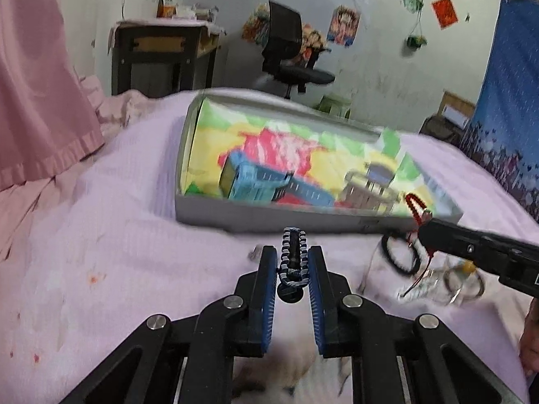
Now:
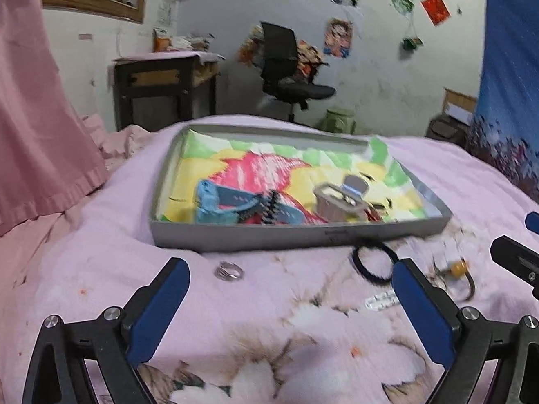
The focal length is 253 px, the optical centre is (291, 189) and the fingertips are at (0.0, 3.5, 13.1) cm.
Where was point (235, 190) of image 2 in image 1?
[262, 166]
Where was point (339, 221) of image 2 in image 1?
[368, 210]
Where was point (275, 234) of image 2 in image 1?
[313, 218]
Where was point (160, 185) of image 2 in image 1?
[181, 155]
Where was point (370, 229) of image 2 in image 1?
[396, 221]
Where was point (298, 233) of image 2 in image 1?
[337, 219]
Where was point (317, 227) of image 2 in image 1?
[355, 215]
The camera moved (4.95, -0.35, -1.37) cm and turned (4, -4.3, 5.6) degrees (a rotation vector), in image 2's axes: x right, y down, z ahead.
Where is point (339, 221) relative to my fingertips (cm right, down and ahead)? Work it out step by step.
Match in image 1: (368, 210)
Lens distortion: small
Without the rotation = (368, 210) rotated by (-4, 4.3, -5.6) degrees = (393, 220)
Disparity in x = 393 - 339 = 54 px
Pixels from centre = 393 - 291 = 102 px
Depth = (focal length * move right - pixels from centre * move ahead) / disparity = (253 * 4.95 - 102 * (-1.37)) / 54 = (1252.35 - (-139.74)) / 54 = 1392.09 / 54 = 25.8 cm
Right of the camera = (x - centre x) * depth / focal length = (339 - 291) * 25.8 / 253 = 4.9 cm
Down from the camera = (y - centre y) * depth / focal length = (221 - 189) * 25.8 / 253 = 3.3 cm
Offset = (right, down, depth) - fingertips = (4.9, 3.3, 25.8) - (0.0, 3.5, 13.1) = (4.9, -0.2, 12.7) cm
Between the fingers? no
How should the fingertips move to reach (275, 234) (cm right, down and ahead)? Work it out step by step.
Match in image 1: (313, 218)
Lens distortion: small
Without the rotation = (313, 218) rotated by (-4, 4.3, -5.6) degrees = (336, 233)
Disparity in x = 336 - 275 = 61 px
Pixels from centre = 336 - 291 = 45 px
Depth = (focal length * move right - pixels from centre * move ahead) / disparity = (253 * 4.95 - 45 * (-1.37)) / 61 = (1252.35 - (-61.65)) / 61 = 1314 / 61 = 21.5 cm
Right of the camera = (x - centre x) * depth / focal length = (275 - 291) * 21.5 / 253 = -1.4 cm
Down from the camera = (y - centre y) * depth / focal length = (234 - 189) * 21.5 / 253 = 3.8 cm
Offset = (right, down, depth) - fingertips = (-1.4, 3.8, 21.5) - (0.0, 3.5, 13.1) = (-1.4, 0.3, 8.4) cm
Between the fingers? no
